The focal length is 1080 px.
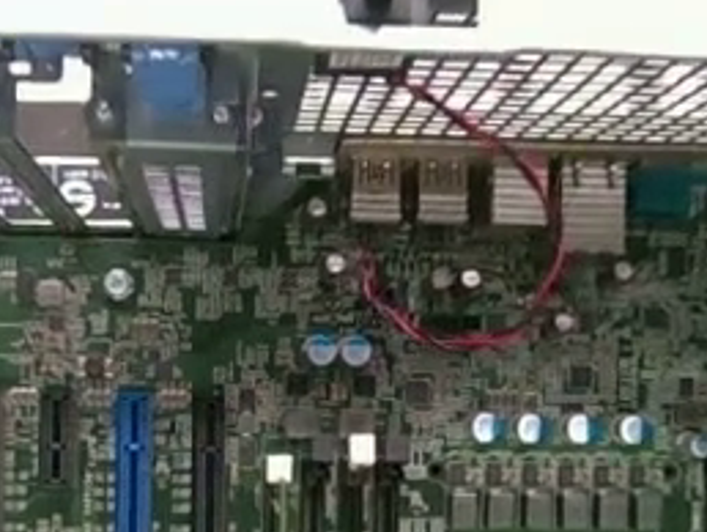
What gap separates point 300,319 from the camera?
0.301 m

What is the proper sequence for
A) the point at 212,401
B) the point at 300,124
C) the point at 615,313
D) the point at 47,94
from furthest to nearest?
the point at 615,313, the point at 212,401, the point at 300,124, the point at 47,94

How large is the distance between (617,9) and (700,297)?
0.566 ft

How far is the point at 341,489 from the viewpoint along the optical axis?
293 millimetres

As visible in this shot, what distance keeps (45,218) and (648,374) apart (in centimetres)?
17.2

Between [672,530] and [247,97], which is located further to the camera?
[672,530]

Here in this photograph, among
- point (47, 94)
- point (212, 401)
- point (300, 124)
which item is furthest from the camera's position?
point (212, 401)

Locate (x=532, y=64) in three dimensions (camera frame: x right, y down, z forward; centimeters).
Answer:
(2.7, -3.0, 16.8)

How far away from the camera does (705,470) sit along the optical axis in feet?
1.009

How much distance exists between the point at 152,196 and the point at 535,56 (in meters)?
0.102

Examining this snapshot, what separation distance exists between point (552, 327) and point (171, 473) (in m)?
0.114

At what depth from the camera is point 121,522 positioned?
279 mm

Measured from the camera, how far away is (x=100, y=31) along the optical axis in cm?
15.2

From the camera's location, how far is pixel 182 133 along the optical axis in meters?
0.192

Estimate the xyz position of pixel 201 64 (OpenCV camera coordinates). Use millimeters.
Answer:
(-26, -34, 186)

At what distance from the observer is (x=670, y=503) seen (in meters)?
0.306

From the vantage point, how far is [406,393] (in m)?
0.300

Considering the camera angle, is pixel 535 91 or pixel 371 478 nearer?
pixel 535 91

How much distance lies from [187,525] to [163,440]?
0.080 feet

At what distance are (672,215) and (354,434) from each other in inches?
4.34

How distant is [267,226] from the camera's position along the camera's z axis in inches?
11.92

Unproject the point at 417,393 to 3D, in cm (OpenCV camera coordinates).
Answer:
(1.8, 3.6, 30.0)
